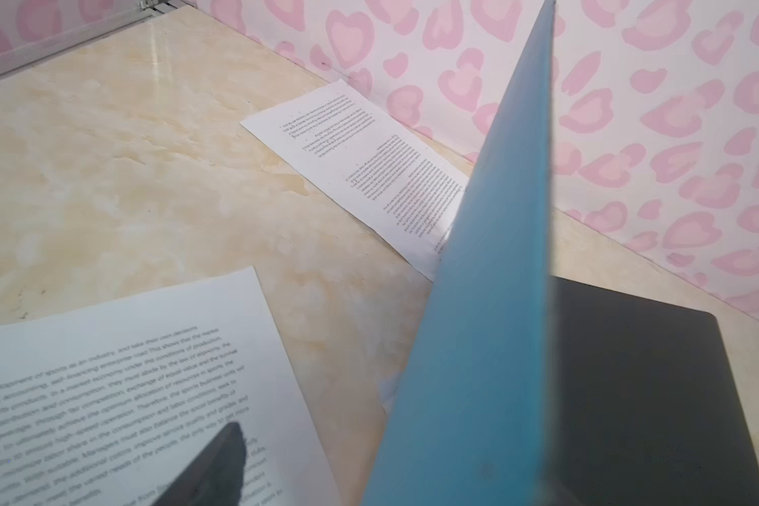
Should you shift left or right to be lined up with the paper at <46, 420>?

Left.

How much does the wrist need to advance for the fingertips to be even with the paper at <46, 420>?

6.9 centimeters.

